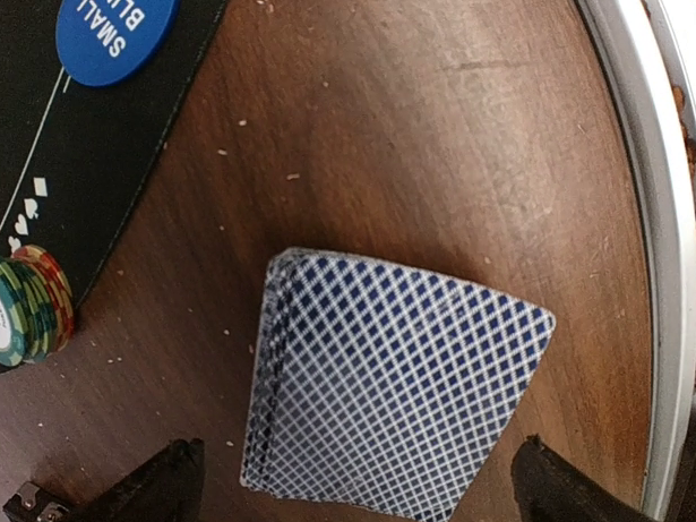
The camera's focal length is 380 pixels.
Guess how far pixel (198,436) is from the lens.
Options: 26 centimeters | 14 centimeters | 101 centimeters | 52 centimeters
=> 14 centimeters
distance from camera to pixel (102,140)?
Options: 87 centimeters | 42 centimeters | 20 centimeters | 10 centimeters
=> 10 centimeters
I want the one farther from the camera, pixel (196,383) or pixel (291,298).
Options: pixel (291,298) | pixel (196,383)
=> pixel (196,383)
Could you estimate how far pixel (301,325) is from the camera?
Options: 17 centimeters | 9 centimeters | 33 centimeters
=> 9 centimeters
Pixel (670,266) closer than pixel (36,384)?
Options: Yes | No
=> Yes
